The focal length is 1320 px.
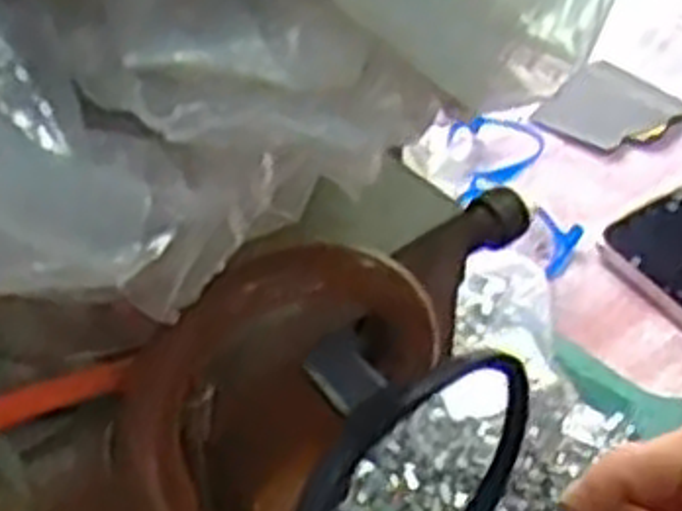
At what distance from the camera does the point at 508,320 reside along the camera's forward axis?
503mm

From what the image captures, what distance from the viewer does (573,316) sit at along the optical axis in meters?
0.636

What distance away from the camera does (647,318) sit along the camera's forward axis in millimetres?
631

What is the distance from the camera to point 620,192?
70.2 centimetres

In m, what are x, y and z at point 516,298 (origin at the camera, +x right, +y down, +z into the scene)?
(0.069, 0.017, 0.515)

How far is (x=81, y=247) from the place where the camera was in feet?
0.458

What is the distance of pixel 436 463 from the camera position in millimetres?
462

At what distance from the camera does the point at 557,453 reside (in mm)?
467

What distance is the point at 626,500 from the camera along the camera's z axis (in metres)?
0.394

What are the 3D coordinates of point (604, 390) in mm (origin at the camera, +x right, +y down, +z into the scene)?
(102, 53, 507)

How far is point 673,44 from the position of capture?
0.814m
